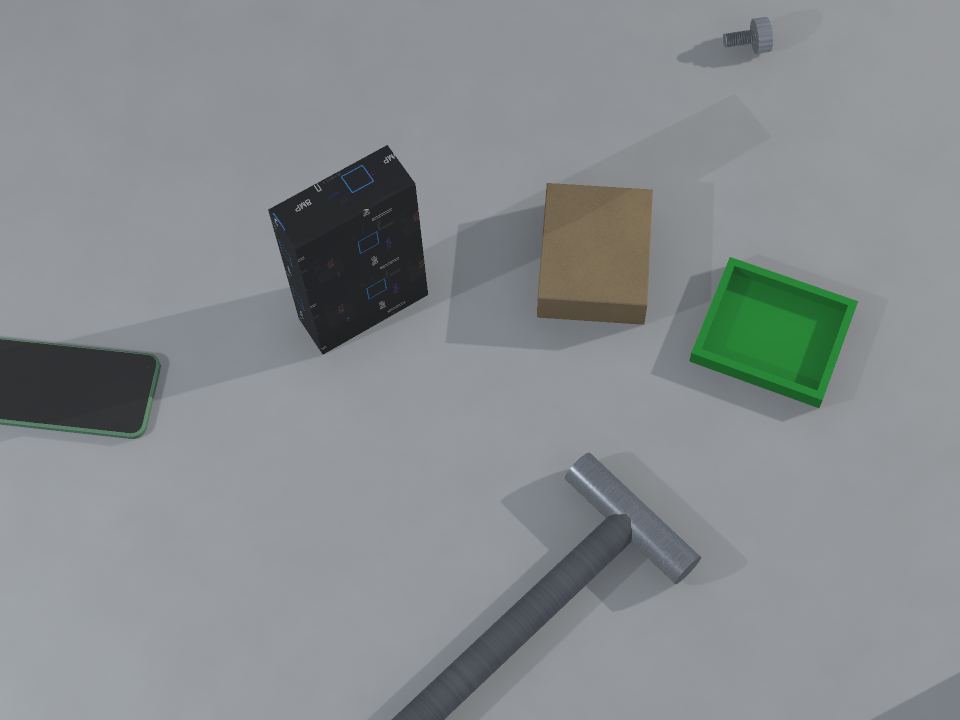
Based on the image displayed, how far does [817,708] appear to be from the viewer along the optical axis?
3.607 feet

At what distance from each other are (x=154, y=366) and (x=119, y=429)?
0.183ft

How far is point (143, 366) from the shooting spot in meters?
1.213

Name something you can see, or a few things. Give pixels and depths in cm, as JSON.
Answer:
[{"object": "bolt", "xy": [753, 36], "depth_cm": 131.7}, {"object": "hammer", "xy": [560, 585], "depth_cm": 111.5}]

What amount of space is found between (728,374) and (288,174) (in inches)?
15.26

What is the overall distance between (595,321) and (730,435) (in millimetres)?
136

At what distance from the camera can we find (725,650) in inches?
44.02

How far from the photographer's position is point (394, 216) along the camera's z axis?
43.80 inches

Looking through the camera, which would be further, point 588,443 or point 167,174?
point 167,174

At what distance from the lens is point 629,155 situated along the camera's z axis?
1.292 metres

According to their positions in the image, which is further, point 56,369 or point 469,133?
point 469,133

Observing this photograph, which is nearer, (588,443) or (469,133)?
(588,443)

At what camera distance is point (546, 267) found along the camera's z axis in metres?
1.212

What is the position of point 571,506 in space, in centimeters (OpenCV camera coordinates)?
(6.7, 10.7, 116.6)

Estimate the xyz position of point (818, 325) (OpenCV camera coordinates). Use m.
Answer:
(0.258, -0.026, 1.220)

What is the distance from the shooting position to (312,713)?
1106 millimetres

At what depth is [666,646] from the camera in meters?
1.120

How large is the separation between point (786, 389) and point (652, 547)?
0.165 meters
